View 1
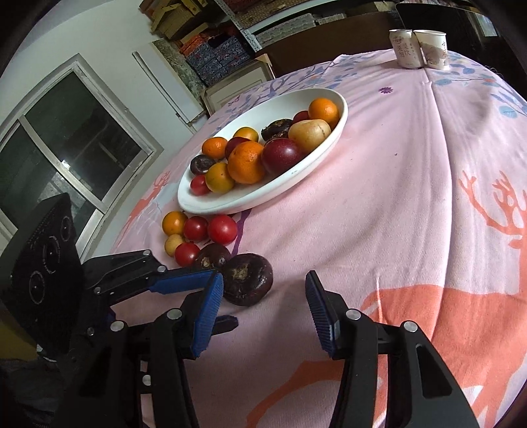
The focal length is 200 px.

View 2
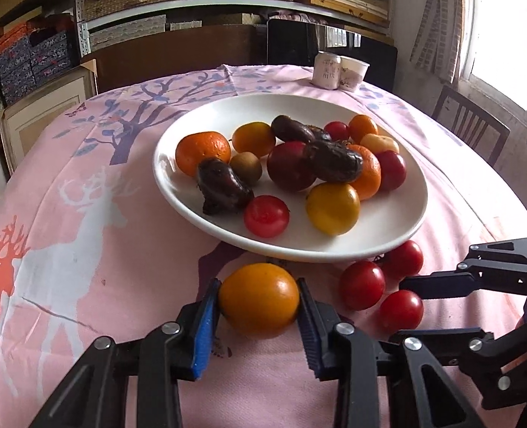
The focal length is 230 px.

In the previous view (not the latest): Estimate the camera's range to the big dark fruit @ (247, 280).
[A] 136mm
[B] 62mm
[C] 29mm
A
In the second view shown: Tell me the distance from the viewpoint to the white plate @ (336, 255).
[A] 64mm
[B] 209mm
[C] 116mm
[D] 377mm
C
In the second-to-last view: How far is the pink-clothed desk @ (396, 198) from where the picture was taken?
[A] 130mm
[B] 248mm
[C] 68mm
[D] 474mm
A
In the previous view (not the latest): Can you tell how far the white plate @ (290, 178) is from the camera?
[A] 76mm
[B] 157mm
B
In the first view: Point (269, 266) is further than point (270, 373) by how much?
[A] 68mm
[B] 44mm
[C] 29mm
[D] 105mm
B
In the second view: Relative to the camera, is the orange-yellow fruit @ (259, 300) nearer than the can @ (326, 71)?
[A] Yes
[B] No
A
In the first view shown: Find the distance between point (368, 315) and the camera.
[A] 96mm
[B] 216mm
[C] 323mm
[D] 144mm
A
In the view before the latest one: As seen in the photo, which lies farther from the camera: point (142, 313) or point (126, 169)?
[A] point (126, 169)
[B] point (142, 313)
A
